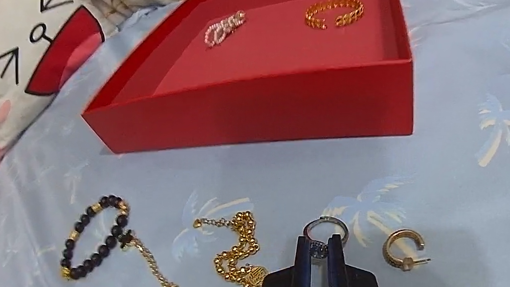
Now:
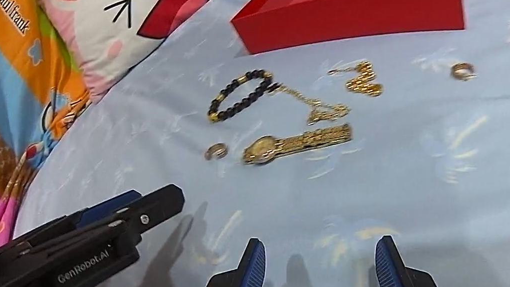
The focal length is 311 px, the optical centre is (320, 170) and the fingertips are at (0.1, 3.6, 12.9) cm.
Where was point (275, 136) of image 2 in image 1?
out of view
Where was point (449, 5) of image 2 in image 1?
[389, 97]
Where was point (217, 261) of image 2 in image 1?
out of view
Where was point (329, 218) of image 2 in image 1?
out of view
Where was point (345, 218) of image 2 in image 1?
out of view
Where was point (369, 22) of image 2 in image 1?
[267, 124]
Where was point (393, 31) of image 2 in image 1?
[304, 137]
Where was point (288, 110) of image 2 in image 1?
out of view
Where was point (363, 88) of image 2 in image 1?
[239, 274]
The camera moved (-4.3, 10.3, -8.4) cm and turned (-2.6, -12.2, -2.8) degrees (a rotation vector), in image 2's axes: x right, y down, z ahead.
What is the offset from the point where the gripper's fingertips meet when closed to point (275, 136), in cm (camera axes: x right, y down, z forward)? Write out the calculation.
Match in image 1: out of view, so can't triangulate
Depth by eye ≈ 22.7 cm
Right of the camera = (x − centre x) × depth ÷ focal length = (275 − 320) × 22.7 ÷ 311 = -3.3 cm
Down from the camera = (y − centre y) × depth ÷ focal length = (136 − 170) × 22.7 ÷ 311 = -2.5 cm
From the fingertips = (right, down, depth) − fingertips = (-3.3, -2.5, 22.7) − (0.1, 3.6, 12.9) = (-3.4, -6.1, 9.8) cm
Between the fingers? no
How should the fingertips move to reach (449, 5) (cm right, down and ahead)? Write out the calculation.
Match in image 1: (389, 97)
Lens distortion: too large to triangulate
Depth by eye ≈ 22.4 cm
Right of the camera ≈ 11.2 cm
Down from the camera ≈ -14.3 cm
From the fingertips = (right, down, depth) − fingertips = (11.2, -14.3, 22.4) − (0.1, 3.6, 12.9) = (11.1, -17.9, 9.5) cm
Between the fingers? no
